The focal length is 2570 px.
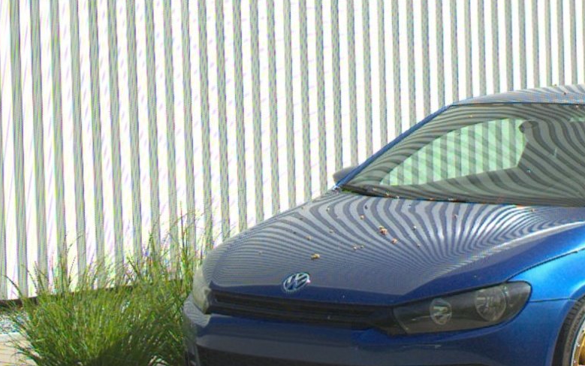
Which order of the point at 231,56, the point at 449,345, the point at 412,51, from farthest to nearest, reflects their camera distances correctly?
the point at 412,51 > the point at 231,56 > the point at 449,345

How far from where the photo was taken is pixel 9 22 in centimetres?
1392

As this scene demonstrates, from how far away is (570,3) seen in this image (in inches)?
696

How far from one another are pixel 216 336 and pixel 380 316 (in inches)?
29.5

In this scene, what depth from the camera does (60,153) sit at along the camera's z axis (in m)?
14.2

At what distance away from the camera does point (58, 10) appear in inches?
558

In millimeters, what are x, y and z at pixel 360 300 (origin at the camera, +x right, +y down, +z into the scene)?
(252, 436, 9660)

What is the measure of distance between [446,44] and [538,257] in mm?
7054

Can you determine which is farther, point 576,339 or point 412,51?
point 412,51

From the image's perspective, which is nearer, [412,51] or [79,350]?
[79,350]

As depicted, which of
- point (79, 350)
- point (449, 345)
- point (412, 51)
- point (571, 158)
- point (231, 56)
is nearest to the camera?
point (449, 345)

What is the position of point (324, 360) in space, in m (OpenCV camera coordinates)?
(0.12, 0.66, 9.72)

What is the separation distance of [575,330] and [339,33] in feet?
21.5

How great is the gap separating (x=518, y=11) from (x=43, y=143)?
4370 mm

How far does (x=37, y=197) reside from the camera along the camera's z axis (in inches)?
555

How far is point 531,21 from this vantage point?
17333 mm

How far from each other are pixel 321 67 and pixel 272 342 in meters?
6.23

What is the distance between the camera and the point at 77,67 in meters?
14.3

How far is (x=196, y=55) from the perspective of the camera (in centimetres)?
1498

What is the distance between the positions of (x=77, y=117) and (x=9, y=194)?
684mm

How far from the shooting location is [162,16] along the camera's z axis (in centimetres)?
1475

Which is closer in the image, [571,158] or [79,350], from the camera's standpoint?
[79,350]

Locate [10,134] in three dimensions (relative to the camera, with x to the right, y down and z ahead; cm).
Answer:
(-153, -26, 1394)
